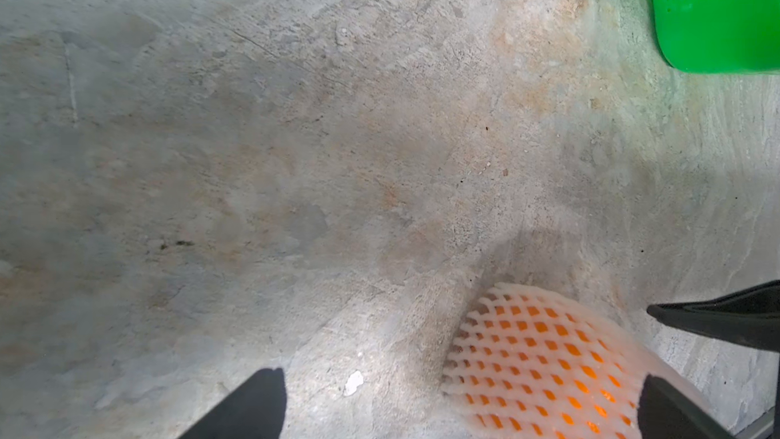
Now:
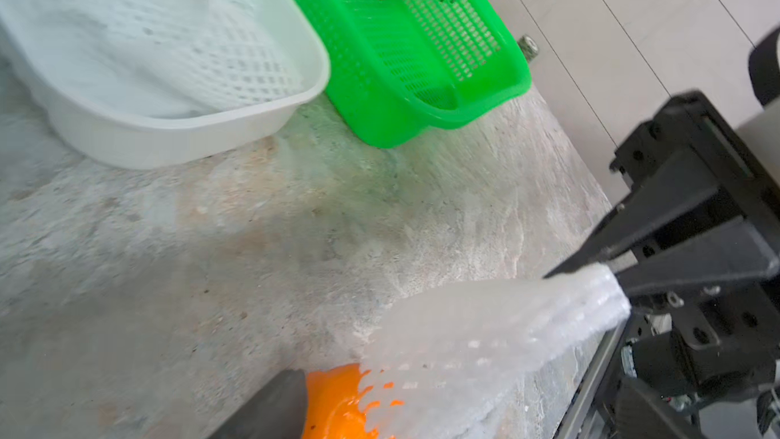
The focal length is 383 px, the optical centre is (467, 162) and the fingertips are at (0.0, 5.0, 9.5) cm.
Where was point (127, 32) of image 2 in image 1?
out of view
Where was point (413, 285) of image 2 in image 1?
[639, 237]
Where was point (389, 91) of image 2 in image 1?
[777, 6]
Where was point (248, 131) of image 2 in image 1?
out of view
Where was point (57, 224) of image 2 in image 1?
out of view
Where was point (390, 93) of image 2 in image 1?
[773, 9]
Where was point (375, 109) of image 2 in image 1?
[715, 20]
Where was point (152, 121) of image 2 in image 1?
out of view
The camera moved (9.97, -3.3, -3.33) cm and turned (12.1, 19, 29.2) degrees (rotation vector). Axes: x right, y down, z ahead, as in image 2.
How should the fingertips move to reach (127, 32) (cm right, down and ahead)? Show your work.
Match in image 1: out of view, so can't triangulate
Depth ≈ 21.1 cm
Right of the camera ≈ -18.7 cm
Down from the camera ≈ -6.8 cm
Offset = (right, down, depth) − fingertips = (-18.7, -6.8, 21.1) − (0.0, 5.0, 9.5) = (-18.7, -11.8, 11.6) cm
Between the fingers? no
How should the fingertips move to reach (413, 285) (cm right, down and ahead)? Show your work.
Match in image 1: (639, 237)
Lens distortion: small
Corrected for the turn = (639, 237) rotated by (-12.1, -19, -29.2) degrees = (543, 251)
Parallax in x = 543 − 413 = 130 px
Pixels from centre = 543 − 467 = 76 px
Depth = (focal length × move right − pixels from centre × move ahead) ÷ parallax = (383 × 9.97 − 76 × (-3.33)) ÷ 130 = (3818.51 − (-253.08)) ÷ 130 = 4071.59 ÷ 130 = 31.3 cm
Right of the camera ≈ -4.4 cm
Down from the camera ≈ 9.4 cm
Offset = (right, down, depth) − fingertips = (-4.4, 9.4, 31.3) − (0.0, 5.0, 9.5) = (-4.4, 4.4, 21.8) cm
Between the fingers? no
